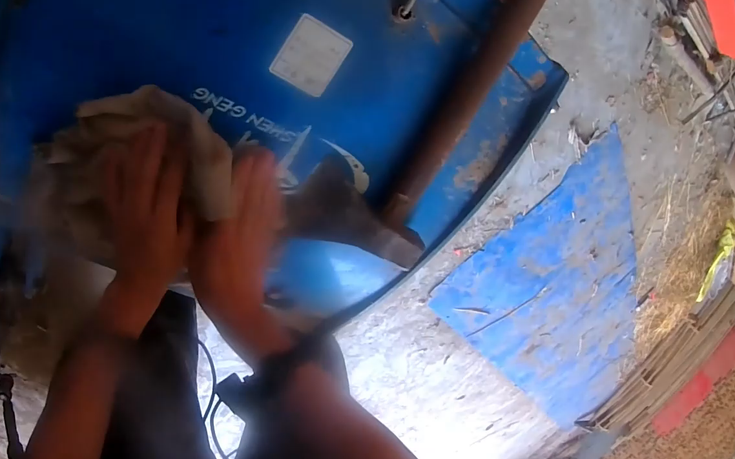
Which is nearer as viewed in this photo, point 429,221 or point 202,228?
point 202,228

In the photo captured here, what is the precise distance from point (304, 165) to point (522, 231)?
48.25 inches

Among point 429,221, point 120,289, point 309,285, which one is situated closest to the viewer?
point 120,289

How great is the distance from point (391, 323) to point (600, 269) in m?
1.279

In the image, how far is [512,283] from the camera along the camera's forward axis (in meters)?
1.586

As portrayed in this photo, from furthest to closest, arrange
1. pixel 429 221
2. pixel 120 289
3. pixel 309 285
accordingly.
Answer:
pixel 309 285 > pixel 429 221 > pixel 120 289

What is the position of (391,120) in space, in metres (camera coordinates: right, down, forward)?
(0.026, -0.109, 0.387)

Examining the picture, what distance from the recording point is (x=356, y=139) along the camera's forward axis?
384mm

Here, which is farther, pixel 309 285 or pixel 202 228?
pixel 309 285

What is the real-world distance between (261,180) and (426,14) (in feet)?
0.749

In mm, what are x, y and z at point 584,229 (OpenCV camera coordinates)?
(983, -6, 1603)

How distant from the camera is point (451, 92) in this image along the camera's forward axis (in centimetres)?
38.7

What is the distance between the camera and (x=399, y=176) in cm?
41.2

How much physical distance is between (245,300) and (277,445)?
0.523ft

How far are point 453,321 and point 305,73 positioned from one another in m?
1.418

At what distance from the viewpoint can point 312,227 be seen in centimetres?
40.7

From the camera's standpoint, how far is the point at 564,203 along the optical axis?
1431mm

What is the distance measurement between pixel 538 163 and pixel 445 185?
3.255 ft

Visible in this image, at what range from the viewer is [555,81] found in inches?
16.87

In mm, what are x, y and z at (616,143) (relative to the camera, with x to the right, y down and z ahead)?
(1035, -352, 1372)

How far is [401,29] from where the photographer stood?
33.6cm

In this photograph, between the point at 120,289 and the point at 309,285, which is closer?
the point at 120,289

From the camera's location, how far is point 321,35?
31.3 centimetres
